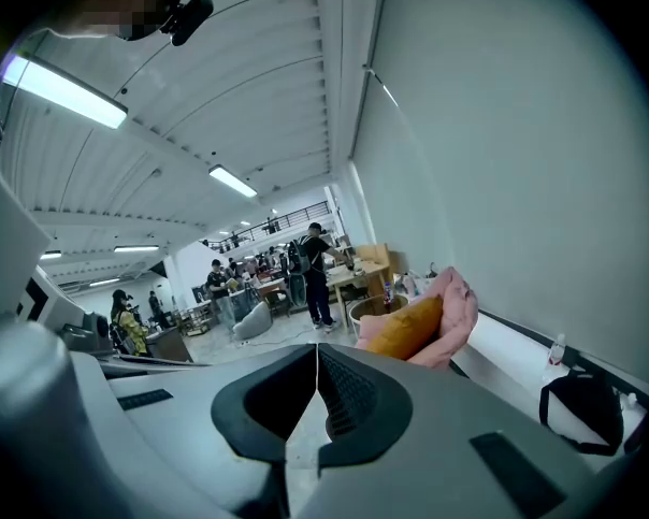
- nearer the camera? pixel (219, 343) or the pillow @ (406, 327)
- The pillow @ (406, 327)
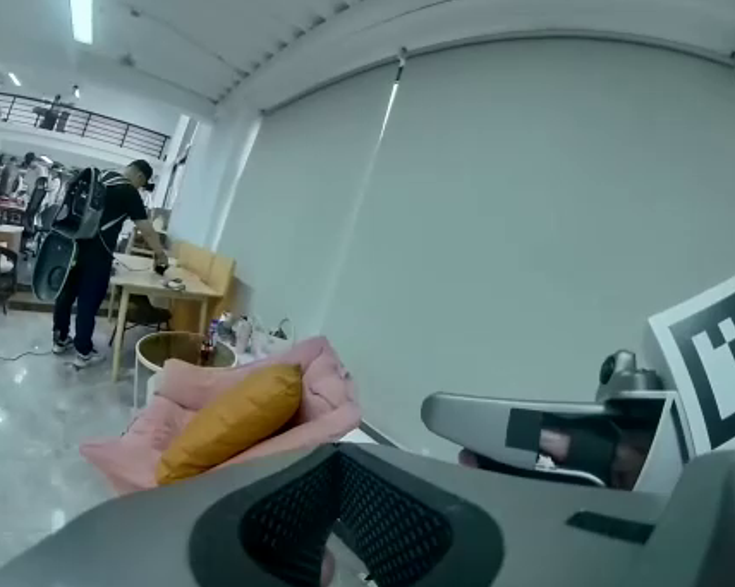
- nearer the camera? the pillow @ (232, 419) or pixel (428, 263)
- The pillow @ (232, 419)
